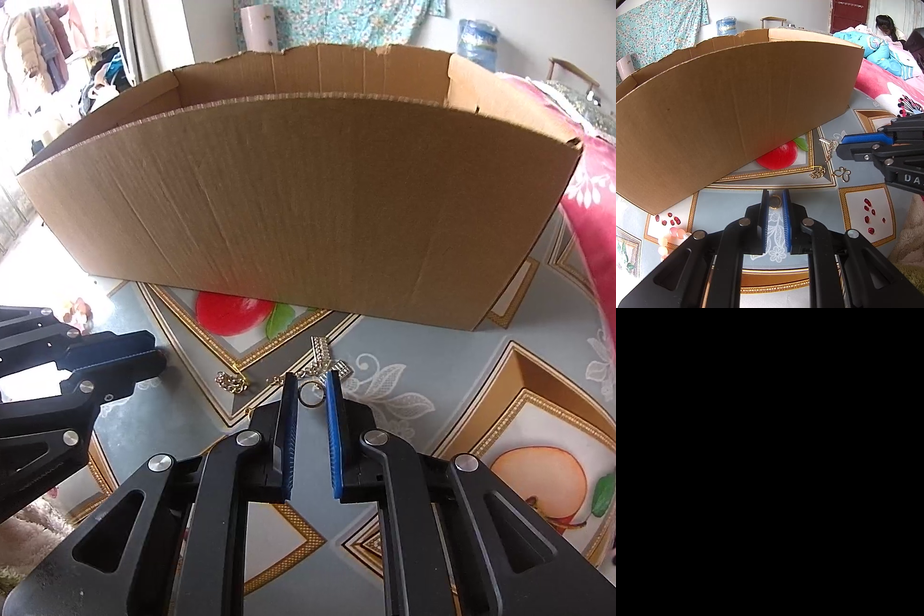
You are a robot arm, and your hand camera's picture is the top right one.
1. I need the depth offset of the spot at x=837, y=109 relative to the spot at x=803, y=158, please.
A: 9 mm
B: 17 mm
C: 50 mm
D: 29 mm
D
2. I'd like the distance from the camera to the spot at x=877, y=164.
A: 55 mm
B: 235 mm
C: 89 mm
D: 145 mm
C
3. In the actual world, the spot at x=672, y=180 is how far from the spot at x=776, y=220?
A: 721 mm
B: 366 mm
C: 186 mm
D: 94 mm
D
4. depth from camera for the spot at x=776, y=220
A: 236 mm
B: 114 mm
B
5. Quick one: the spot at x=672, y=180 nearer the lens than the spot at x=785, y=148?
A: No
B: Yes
B
